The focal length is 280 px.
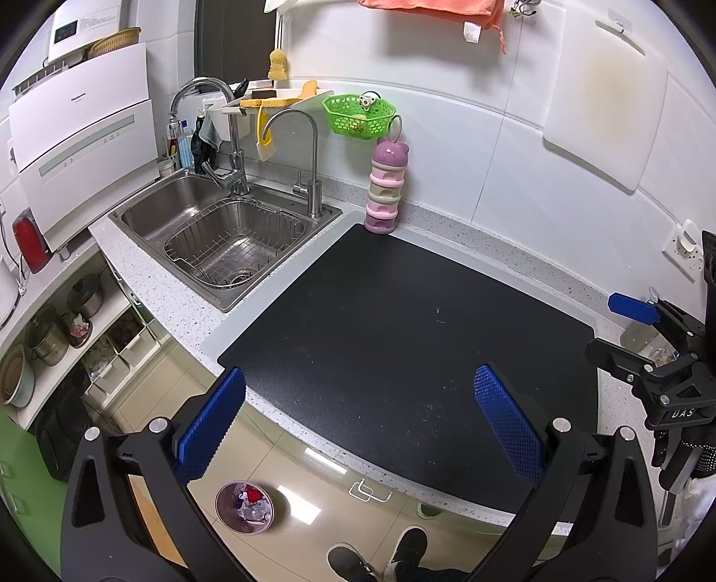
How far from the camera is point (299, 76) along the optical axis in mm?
540

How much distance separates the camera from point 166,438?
5.8cm

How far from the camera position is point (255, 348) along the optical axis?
39.7cm

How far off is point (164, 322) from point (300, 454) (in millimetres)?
839

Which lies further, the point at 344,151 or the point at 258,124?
the point at 344,151

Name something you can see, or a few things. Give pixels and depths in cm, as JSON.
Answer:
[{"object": "pink stacked container", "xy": [384, 188], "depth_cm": 55.1}, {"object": "green basket", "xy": [358, 117], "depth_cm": 47.7}, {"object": "small pink trash bin", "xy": [245, 507], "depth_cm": 72.8}, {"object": "steel sink", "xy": [223, 237], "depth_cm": 74.0}, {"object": "black mat", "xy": [402, 331], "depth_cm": 44.5}]

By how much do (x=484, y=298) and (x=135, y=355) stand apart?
57.89 inches

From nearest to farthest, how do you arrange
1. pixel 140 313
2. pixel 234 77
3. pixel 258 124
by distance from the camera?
pixel 258 124
pixel 234 77
pixel 140 313

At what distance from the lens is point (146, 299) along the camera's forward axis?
433 mm

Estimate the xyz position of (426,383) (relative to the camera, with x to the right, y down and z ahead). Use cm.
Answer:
(10.2, 13.7, 38.0)

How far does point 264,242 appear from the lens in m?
0.753

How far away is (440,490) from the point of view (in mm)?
268

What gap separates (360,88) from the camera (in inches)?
19.92

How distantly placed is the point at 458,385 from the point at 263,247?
2.062 feet

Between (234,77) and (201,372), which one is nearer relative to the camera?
(234,77)

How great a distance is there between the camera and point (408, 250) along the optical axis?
595 mm

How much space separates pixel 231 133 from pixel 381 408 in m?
0.742

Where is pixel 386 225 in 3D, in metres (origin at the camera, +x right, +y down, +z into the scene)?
(0.068, -0.148, 0.618)
